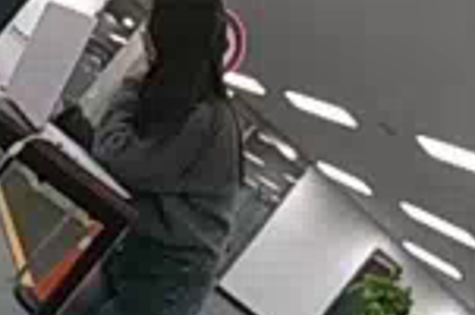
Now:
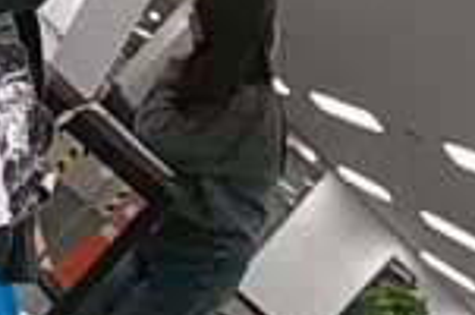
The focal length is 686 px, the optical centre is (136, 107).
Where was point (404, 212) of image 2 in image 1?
[384, 204]
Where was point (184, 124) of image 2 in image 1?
[140, 144]
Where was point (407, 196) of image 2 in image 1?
[386, 189]
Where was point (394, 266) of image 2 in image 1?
[379, 257]
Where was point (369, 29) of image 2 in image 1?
[337, 28]
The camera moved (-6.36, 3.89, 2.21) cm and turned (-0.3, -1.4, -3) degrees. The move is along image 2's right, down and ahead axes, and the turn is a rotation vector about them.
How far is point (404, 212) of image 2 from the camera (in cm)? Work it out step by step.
In image 1: (384, 204)
Lens distortion: small
Corrected for the turn = (384, 204) rotated by (0.3, 1.4, 3) degrees = (398, 215)
Shift in x = 398 - 404 = -6 px, too small to triangulate
Depth ≈ 735.8 cm
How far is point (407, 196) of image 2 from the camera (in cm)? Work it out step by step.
In image 1: (386, 189)
Lens distortion: small
Corrected for the turn = (386, 189) rotated by (0.3, 1.4, 3) degrees = (400, 200)
Shift in x = 400 - 407 = -7 px, too small to triangulate
Depth ≈ 727.2 cm
